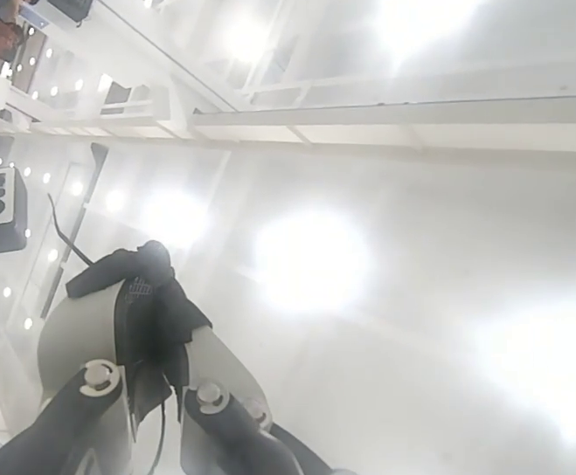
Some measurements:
1. Is the point at (550, 277) more in the foreground than the point at (206, 86)? Answer in JSON.
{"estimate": true}
2. So which is further, the point at (182, 160) or the point at (403, 179)? Answer in JSON.
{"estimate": "point at (182, 160)"}
3. Let me check the distance from the point at (182, 160) to the point at (348, 366). (in meters) A rough figure will do. Answer in JSON.
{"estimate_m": 3.0}
